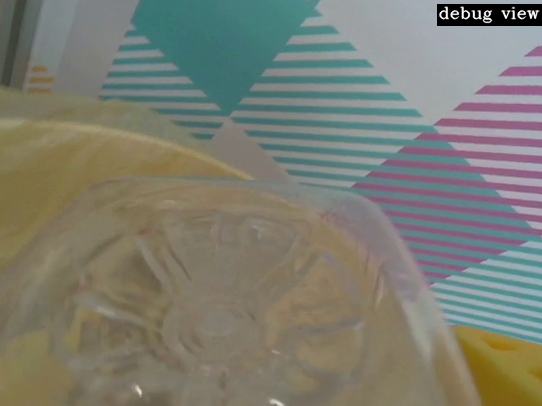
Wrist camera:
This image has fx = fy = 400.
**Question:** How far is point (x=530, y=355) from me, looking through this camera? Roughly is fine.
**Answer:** ~8cm

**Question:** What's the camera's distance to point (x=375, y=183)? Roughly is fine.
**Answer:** ~24cm

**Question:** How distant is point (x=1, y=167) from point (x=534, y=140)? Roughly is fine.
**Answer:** ~23cm

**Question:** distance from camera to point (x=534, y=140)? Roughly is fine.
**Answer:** ~20cm

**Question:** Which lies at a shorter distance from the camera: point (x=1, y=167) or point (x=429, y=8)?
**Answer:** point (x=1, y=167)

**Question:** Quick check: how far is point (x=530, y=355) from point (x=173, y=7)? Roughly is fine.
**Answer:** ~24cm

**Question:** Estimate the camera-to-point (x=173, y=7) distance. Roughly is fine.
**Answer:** ~23cm

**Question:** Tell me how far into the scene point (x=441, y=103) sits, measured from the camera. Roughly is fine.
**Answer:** ~20cm

